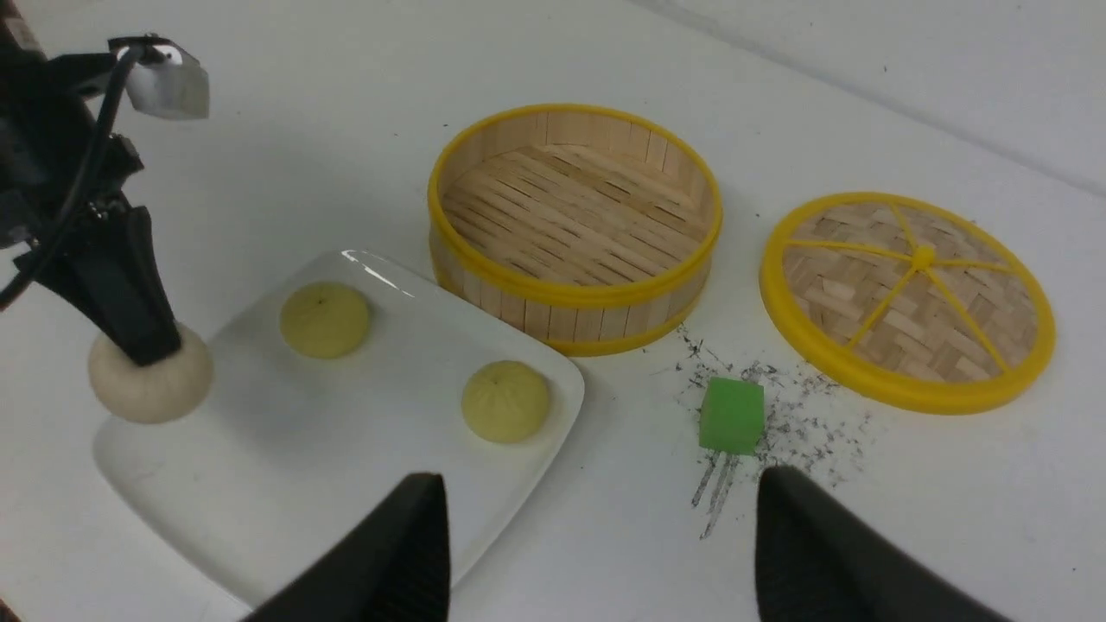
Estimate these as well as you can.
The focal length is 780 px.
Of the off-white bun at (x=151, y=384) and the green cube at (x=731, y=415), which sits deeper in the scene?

green cube

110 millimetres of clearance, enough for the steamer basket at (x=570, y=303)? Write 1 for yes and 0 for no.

0

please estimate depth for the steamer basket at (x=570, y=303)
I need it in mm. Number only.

523

